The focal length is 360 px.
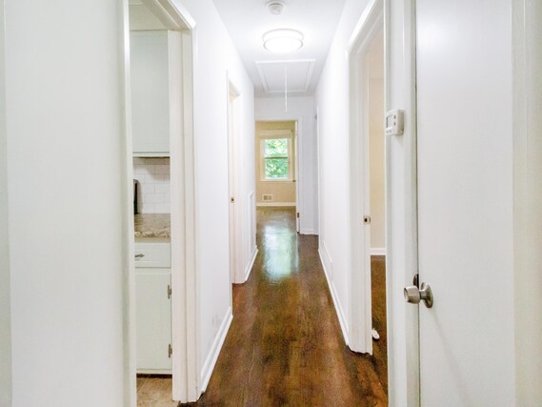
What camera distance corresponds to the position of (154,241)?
2.00 metres

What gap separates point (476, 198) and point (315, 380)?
171 centimetres

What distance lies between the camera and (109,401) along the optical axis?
106cm

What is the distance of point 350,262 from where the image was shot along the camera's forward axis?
2.41 m

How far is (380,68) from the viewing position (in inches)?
176

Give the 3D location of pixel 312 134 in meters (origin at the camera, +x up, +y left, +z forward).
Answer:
(1.22, -0.74, 6.38)

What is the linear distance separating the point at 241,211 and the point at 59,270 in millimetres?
3156

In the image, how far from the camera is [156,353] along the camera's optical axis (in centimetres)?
209

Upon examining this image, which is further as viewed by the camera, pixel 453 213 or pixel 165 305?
pixel 165 305

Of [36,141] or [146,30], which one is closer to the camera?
[36,141]

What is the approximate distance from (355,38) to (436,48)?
4.12 ft

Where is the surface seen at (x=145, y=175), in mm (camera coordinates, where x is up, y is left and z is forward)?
(198, 901, 2583)

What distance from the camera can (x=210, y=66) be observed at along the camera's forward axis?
7.82 feet

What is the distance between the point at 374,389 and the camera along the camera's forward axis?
1997mm

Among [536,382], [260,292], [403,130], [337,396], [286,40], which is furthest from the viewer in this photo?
[260,292]

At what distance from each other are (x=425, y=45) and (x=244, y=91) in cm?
328

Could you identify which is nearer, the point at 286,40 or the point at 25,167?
the point at 25,167

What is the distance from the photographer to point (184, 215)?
1.90m

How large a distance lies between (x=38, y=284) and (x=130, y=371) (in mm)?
522

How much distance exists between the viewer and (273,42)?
3.10 metres

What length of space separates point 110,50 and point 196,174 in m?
0.94

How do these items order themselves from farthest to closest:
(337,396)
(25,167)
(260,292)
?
(260,292) → (337,396) → (25,167)

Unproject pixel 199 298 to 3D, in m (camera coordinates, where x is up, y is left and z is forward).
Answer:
(-0.53, 0.39, 1.99)
